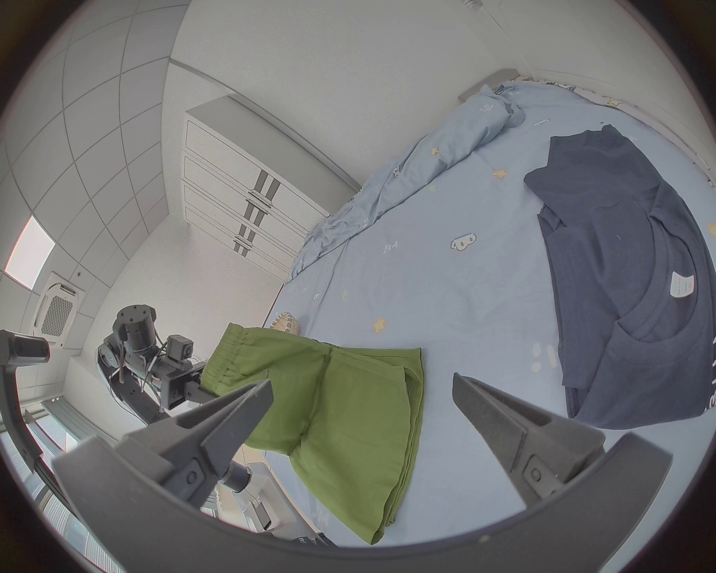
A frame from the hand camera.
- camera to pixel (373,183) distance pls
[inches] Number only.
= 32.6
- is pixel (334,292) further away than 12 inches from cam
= yes
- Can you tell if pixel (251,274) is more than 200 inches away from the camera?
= no
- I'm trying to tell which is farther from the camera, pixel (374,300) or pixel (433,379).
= pixel (374,300)
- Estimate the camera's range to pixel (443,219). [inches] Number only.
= 16.5
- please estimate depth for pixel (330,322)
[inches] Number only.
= 22.8
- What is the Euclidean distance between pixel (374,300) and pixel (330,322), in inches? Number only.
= 7.3
